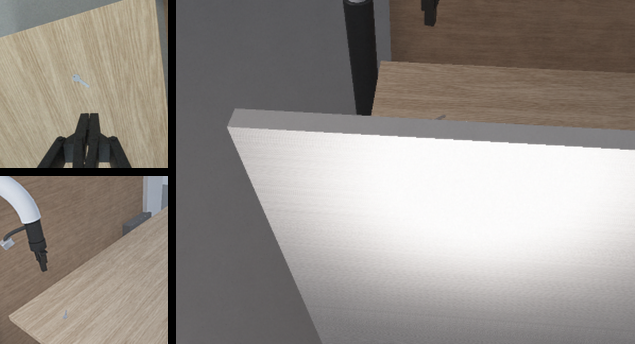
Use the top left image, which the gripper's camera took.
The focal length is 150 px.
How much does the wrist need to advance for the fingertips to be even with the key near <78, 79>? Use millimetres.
Approx. 225 mm.

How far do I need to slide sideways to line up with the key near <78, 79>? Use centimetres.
4 cm left.

